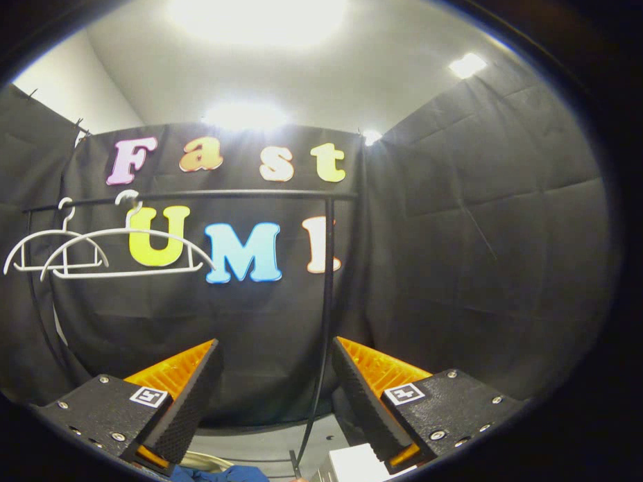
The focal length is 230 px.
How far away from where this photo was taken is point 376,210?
113.2 cm

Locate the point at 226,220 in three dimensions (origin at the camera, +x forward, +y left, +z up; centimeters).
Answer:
(94.4, 43.0, 11.0)

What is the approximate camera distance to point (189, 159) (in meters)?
0.910

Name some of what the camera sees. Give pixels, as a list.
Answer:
- laundry hamper (209,462)

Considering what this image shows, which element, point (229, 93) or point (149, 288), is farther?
point (229, 93)

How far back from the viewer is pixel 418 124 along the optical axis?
0.821 meters

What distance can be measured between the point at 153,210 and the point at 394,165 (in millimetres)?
1190

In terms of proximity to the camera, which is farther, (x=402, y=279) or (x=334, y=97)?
(x=334, y=97)

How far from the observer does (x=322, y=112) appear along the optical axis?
2.376 metres

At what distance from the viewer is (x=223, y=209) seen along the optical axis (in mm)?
949

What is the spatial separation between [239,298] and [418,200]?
34.95 inches

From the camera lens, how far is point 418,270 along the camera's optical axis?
796 millimetres

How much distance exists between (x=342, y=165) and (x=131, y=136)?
1269 mm

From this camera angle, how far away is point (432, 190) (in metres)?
0.771

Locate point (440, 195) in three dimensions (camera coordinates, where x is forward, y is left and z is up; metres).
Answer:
(0.727, -0.453, 0.188)

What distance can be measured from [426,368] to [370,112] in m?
2.919

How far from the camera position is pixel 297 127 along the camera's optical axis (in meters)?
1.172

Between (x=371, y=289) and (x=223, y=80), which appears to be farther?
(x=223, y=80)
